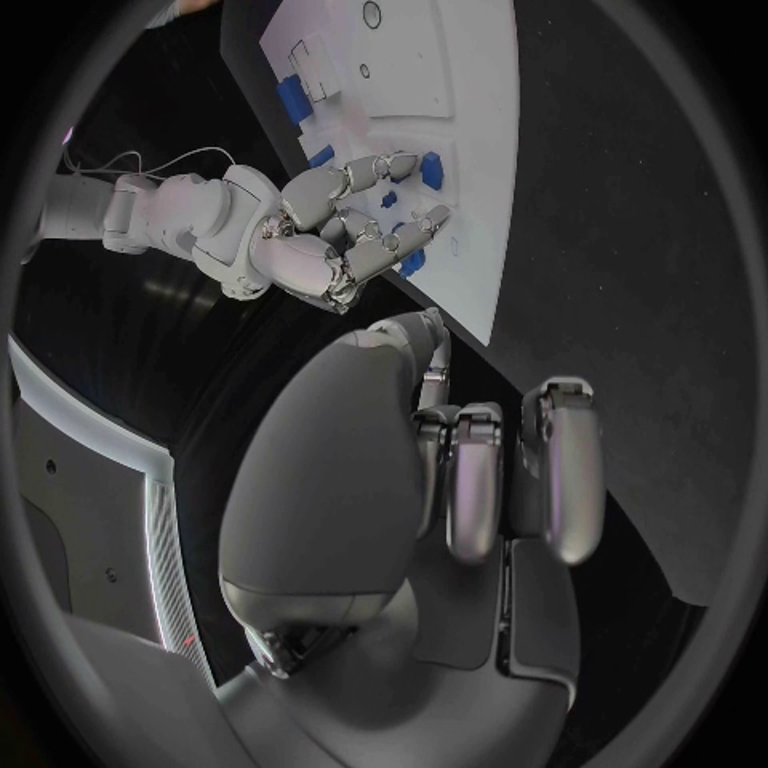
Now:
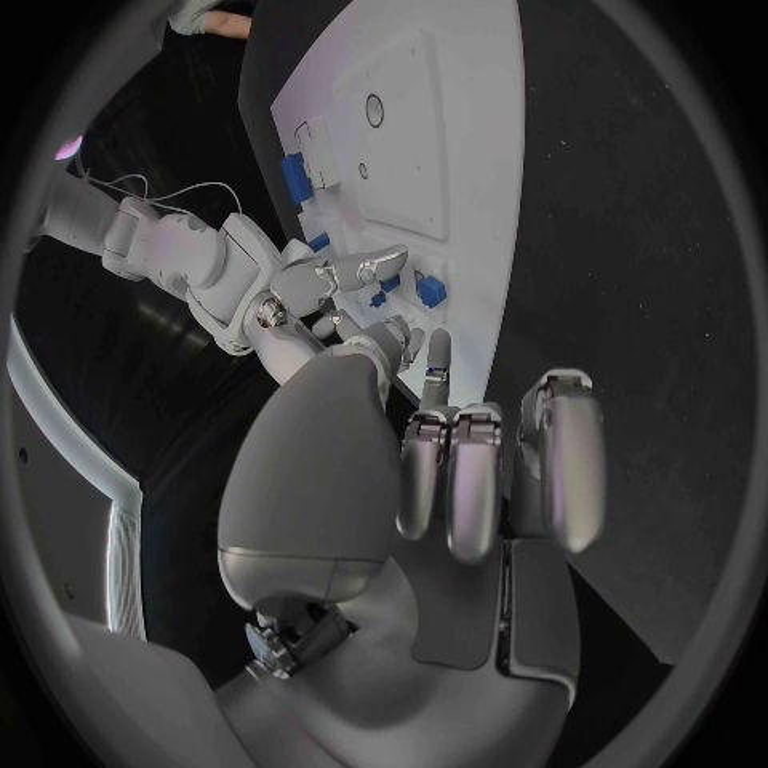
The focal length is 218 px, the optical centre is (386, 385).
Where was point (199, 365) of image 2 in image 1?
[212, 318]
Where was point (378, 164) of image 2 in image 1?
[379, 61]
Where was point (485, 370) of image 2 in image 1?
[500, 249]
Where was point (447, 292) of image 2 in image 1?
[456, 172]
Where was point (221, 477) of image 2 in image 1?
[245, 421]
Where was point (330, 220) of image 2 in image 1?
[333, 131]
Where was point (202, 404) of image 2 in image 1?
[219, 356]
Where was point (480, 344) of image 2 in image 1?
[494, 222]
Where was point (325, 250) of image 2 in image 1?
[329, 163]
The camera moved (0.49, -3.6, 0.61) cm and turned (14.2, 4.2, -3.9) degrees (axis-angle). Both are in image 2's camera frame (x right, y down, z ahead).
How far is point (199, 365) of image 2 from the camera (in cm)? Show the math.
Same point in image 1: (212, 318)
Lens distortion: too large to triangulate
Estimated depth: about 88.4 cm
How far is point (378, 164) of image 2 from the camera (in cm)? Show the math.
Same point in image 1: (379, 61)
Lens distortion: too large to triangulate
Estimated depth: about 14.1 cm
